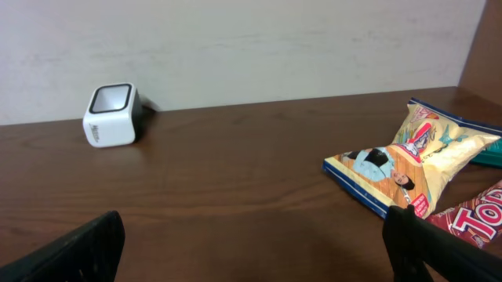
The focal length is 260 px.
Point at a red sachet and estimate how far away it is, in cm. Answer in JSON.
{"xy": [471, 220], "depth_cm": 26.9}
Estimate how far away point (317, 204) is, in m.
0.327
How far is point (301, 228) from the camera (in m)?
0.296
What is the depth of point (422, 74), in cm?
60.2
